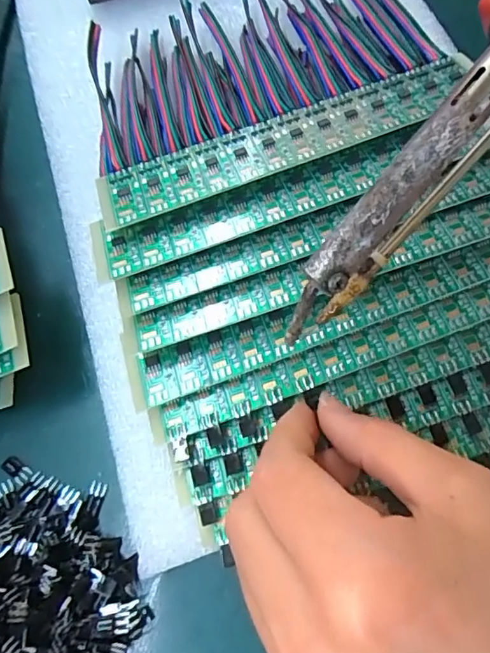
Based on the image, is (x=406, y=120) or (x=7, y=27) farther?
(x=7, y=27)

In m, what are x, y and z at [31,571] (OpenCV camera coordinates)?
(-0.073, 0.085, 0.188)

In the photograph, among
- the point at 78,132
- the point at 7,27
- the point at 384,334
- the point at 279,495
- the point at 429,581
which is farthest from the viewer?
the point at 7,27

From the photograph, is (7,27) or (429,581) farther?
(7,27)

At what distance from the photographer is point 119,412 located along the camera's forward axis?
200 millimetres

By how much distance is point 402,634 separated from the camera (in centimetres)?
9.6

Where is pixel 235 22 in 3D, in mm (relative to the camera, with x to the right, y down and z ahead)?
(-4, -162, 254)

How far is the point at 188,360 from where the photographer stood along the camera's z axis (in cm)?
18.7

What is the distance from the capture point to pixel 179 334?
181mm

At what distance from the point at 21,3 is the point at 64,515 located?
26.9 cm

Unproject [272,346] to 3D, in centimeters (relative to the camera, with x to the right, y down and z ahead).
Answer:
(1.1, 0.7, 18.3)

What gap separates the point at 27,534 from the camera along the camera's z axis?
0.195m

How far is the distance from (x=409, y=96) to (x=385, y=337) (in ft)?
0.333

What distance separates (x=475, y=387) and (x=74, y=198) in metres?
0.189

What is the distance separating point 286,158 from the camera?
0.620 ft

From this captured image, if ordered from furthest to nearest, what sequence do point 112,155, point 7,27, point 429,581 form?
point 7,27 → point 112,155 → point 429,581

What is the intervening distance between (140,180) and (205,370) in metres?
0.080

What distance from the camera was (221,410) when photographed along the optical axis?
0.182 meters

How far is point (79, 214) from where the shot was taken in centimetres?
22.9

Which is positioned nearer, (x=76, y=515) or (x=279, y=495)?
(x=279, y=495)

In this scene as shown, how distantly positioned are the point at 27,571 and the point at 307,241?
0.153m

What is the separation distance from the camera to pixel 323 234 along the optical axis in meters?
0.184
